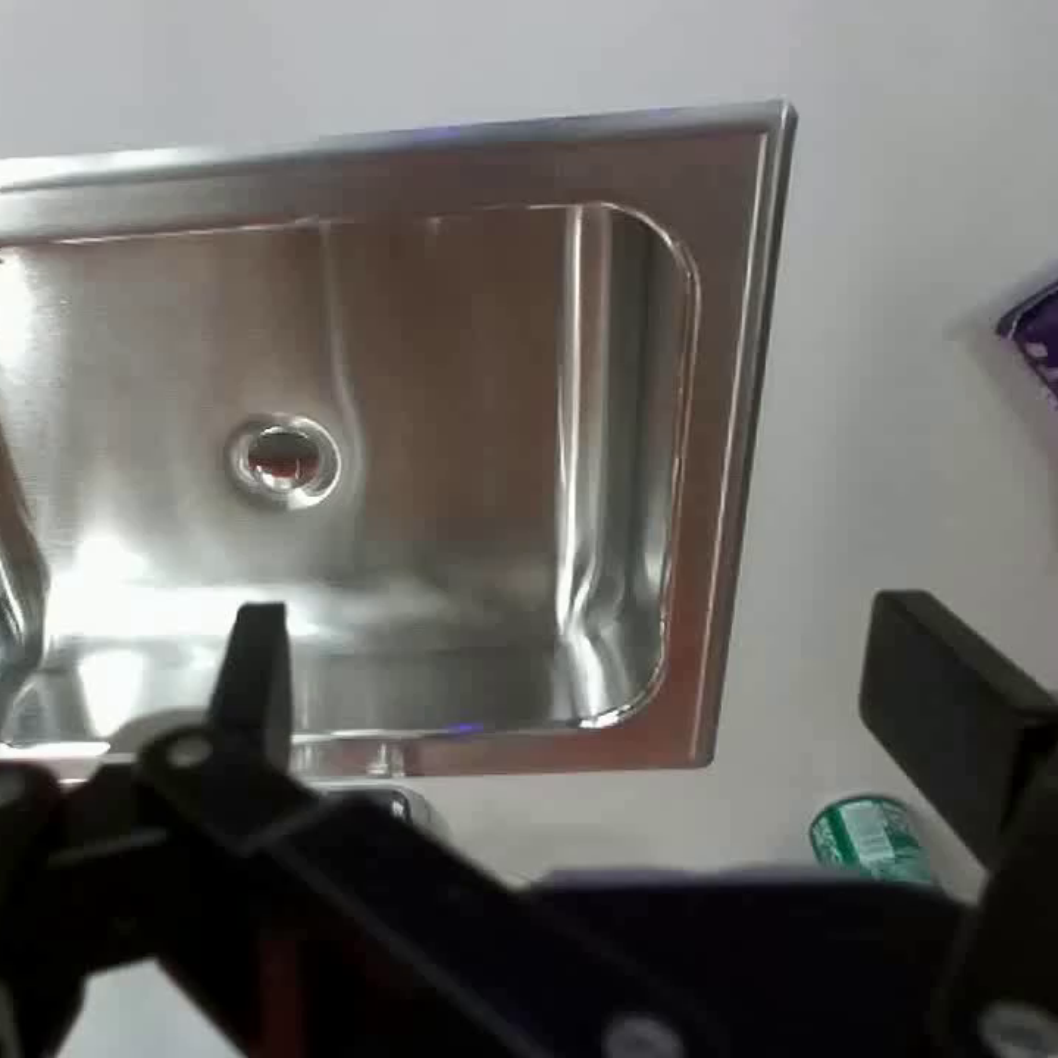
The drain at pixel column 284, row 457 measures 66 mm across.
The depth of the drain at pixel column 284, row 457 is 636 mm.
